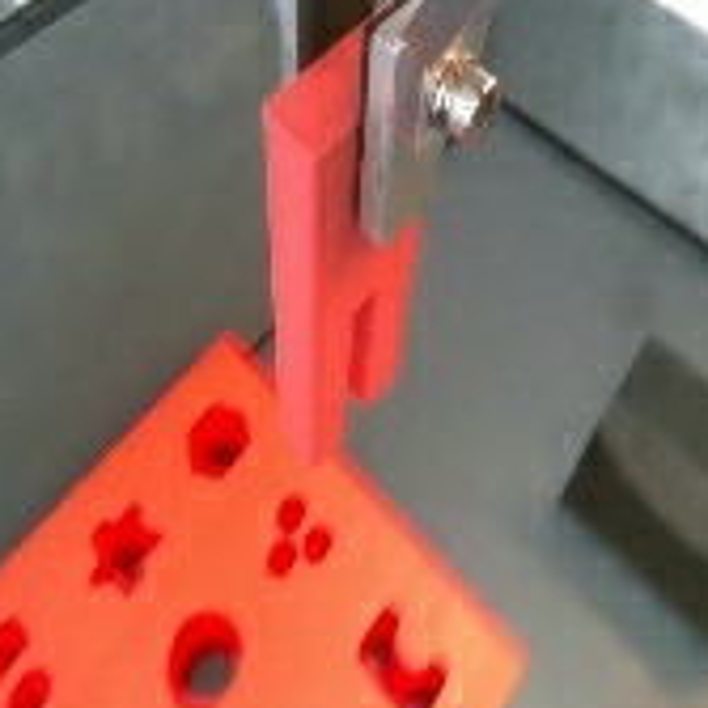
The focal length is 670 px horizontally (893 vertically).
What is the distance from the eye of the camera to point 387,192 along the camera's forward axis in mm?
128

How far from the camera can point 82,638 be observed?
1.129 ft

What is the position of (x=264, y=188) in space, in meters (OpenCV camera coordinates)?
(-0.065, -0.090, 0.476)

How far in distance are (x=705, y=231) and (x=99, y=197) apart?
0.46 meters

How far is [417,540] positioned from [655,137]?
1.089ft

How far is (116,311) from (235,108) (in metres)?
0.14

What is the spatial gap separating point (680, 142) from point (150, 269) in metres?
0.43

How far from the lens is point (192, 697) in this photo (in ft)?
1.20

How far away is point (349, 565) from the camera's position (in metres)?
0.37

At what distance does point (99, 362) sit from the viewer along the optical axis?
412mm

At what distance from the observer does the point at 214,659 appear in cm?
38.1

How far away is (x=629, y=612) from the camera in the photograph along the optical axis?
42.1cm

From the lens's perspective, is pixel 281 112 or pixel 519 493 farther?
pixel 519 493

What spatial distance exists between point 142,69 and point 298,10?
333mm

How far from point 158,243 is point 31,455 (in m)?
0.13

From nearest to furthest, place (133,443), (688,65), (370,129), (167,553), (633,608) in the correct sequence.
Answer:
1. (370,129)
2. (167,553)
3. (133,443)
4. (633,608)
5. (688,65)

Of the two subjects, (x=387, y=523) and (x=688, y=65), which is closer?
(x=387, y=523)

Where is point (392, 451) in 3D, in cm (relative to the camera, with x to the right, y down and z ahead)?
(2.5, 4.9, 45.8)

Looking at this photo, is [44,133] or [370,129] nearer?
[370,129]

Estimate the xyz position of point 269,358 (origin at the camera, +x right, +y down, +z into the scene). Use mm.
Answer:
(-62, 2, 481)

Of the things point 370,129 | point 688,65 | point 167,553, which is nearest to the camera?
point 370,129

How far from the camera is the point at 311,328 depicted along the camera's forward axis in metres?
0.15

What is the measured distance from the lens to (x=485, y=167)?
0.58m
